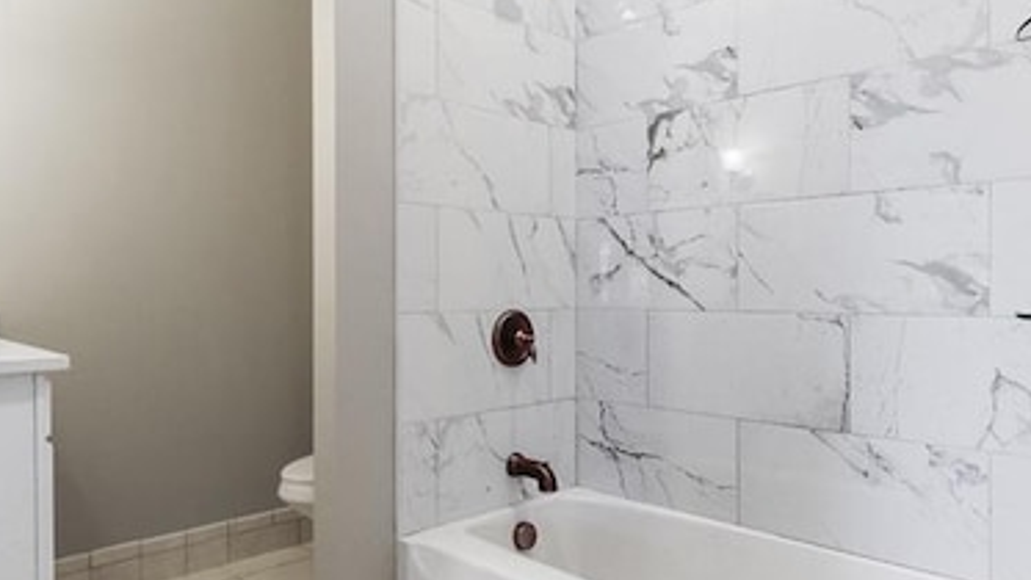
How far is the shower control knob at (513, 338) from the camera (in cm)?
210.9
